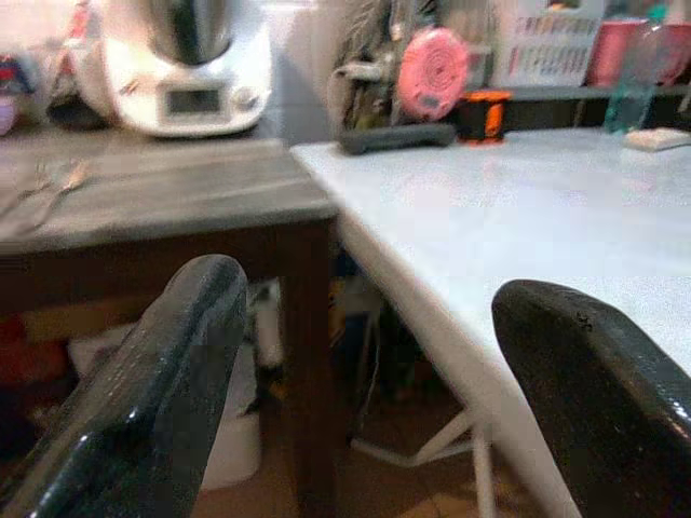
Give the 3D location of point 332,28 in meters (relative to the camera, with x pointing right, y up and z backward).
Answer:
(-0.041, 0.564, -1.068)

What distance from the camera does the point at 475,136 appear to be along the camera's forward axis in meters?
0.771

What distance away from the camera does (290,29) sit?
3.423 ft

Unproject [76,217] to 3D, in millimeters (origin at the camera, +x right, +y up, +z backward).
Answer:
(-281, 42, -449)

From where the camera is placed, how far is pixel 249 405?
2.836 ft

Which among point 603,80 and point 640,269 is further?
point 603,80

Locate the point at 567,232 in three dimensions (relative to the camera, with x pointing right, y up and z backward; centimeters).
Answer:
(20.4, 2.4, -40.6)

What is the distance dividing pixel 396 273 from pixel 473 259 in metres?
0.064

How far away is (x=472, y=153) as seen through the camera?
2.360 feet

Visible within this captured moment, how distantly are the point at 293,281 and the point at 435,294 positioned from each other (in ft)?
0.843

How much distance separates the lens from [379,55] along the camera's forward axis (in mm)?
879

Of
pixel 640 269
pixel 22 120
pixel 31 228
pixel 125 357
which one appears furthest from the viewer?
pixel 22 120

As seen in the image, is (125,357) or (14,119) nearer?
(125,357)

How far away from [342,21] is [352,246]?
84.1 centimetres

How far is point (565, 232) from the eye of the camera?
406mm

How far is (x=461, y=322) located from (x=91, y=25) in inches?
40.01

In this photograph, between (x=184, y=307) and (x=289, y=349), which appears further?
(x=289, y=349)

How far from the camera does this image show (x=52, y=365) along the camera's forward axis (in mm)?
993

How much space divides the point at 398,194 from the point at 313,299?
6.59 inches

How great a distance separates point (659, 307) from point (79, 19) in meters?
1.104

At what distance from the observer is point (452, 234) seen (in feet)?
1.321

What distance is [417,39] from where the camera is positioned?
0.745 meters

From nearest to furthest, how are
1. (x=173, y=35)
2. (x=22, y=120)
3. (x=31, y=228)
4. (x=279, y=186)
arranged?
(x=31, y=228), (x=279, y=186), (x=173, y=35), (x=22, y=120)
